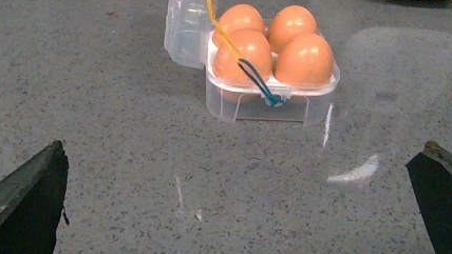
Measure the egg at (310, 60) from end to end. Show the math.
Real size ≈ 4.0 cm
Opposite edges: (277, 60), (333, 60)
Apparent size = 333 - 277 = 56 px
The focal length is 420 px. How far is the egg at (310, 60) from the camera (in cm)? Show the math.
Depth = focal length · real size / apparent size = 420 · 4.0 / 56 = 30.0 cm
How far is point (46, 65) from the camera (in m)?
0.370
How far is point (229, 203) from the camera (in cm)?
25.2
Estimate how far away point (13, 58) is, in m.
0.378
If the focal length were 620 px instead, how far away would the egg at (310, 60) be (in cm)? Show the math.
Depth = focal length · real size / apparent size = 620 · 4.0 / 56 = 44.3 cm
